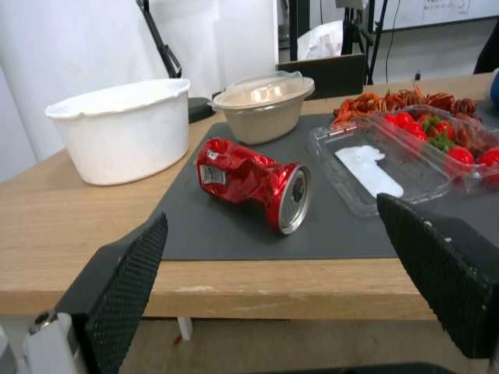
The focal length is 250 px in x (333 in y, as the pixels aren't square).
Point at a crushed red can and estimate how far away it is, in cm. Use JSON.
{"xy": [254, 182], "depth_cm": 24.3}
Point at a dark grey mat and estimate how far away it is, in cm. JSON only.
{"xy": [218, 234], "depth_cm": 25.4}
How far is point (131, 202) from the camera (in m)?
0.34
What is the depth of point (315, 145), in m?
0.38
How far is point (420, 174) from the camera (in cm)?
28.6
